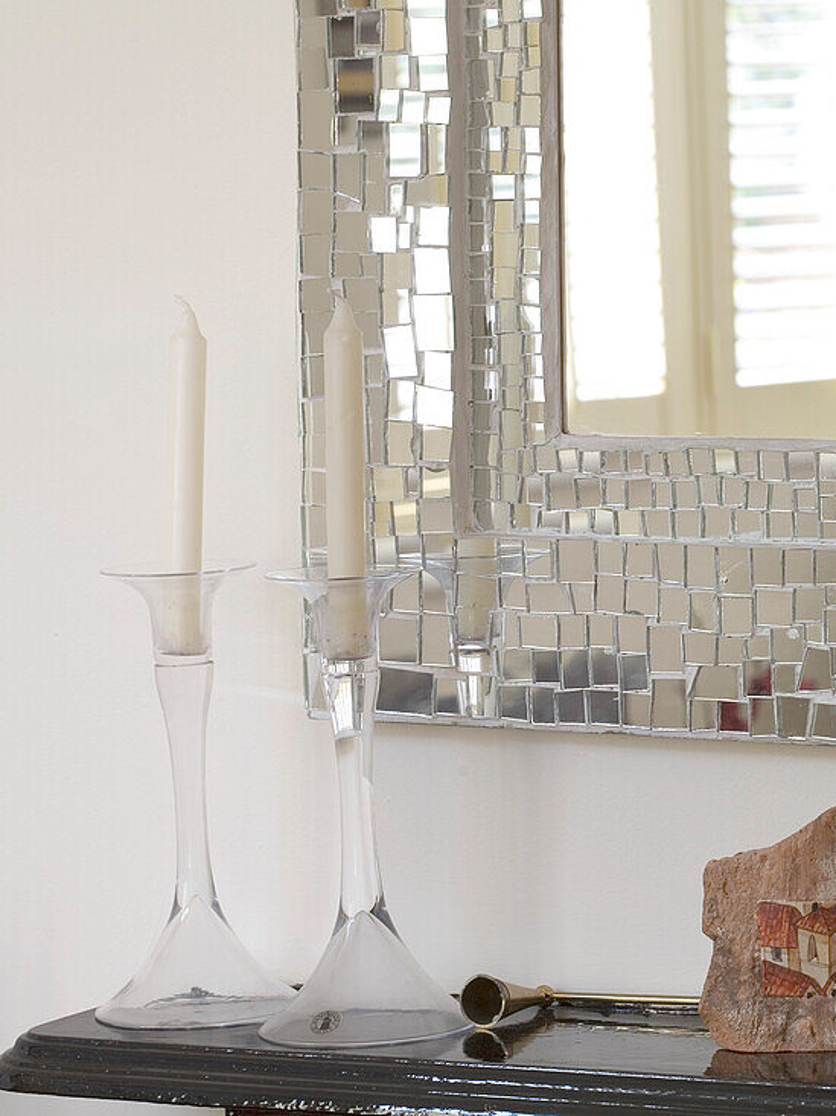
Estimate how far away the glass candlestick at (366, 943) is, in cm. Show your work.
Edges: (366, 574), (363, 1049)
Physical size ≈ 31.3 cm
Size in pixels = √((366 − 363)² + (1049 − 574)²) = 475 px
Focal length ≈ 4140 px
Depth = focal length × physical size / size in pixels = 4140 × 31.3 / 475 = 272.8 cm
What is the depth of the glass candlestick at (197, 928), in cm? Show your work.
Edges: (167, 571), (197, 1028)
Physical size ≈ 30.6 cm
Size in pixels = √((197 − 167)² + (1028 − 571)²) = 458 px
Depth = focal length × physical size / size in pixels = 4140 × 30.6 / 458 = 276.6 cm
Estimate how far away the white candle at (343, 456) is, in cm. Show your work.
Edges: (341, 298), (346, 578)
Physical size ≈ 18.2 cm
Size in pixels = √((346 − 341)² + (578 − 298)²) = 280 px
Depth = focal length × physical size / size in pixels = 4140 × 18.2 / 280 = 269.1 cm
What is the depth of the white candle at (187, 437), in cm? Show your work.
Edges: (190, 306), (187, 573)
Physical size ≈ 17.6 cm
Size in pixels = √((190 − 187)² + (573 − 306)²) = 267 px
Depth = focal length × physical size / size in pixels = 4140 × 17.6 / 267 = 272.9 cm
